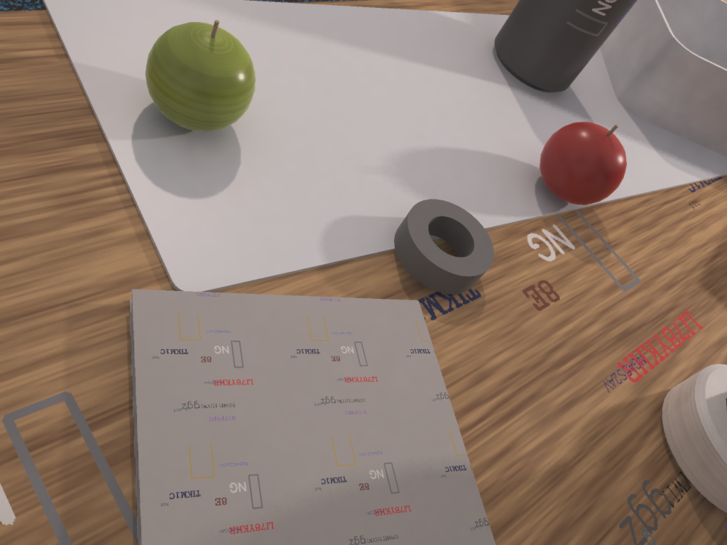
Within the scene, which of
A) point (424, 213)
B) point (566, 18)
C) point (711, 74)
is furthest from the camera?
point (711, 74)

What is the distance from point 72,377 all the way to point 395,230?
0.209 meters

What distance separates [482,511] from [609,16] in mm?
425

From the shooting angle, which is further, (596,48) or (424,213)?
(596,48)

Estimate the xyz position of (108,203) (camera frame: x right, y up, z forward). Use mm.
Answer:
(-133, 36, 343)

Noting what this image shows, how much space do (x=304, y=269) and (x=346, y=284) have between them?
25 millimetres

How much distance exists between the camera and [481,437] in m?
0.350

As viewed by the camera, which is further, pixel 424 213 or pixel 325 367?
pixel 424 213

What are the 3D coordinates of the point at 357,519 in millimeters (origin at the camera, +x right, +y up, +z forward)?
(-3, -107, 285)

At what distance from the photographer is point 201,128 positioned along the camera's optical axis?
37.8 cm

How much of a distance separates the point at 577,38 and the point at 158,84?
0.366 m

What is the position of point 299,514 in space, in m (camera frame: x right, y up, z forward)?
(-0.027, -0.102, 0.276)

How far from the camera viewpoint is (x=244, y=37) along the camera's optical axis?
472 millimetres

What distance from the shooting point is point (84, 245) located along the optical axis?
12.69 inches

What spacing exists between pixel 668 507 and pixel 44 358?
1.105 ft

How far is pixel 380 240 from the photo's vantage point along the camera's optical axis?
404 mm

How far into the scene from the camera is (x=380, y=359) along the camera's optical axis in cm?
34.1

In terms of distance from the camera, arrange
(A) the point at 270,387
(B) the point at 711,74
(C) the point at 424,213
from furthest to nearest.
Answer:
(B) the point at 711,74 → (C) the point at 424,213 → (A) the point at 270,387

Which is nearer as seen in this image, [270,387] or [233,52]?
[270,387]

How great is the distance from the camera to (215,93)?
35.9 cm

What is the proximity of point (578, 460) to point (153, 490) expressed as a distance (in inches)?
9.08

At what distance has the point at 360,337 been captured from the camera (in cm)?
34.5

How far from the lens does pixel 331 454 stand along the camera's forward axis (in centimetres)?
29.8
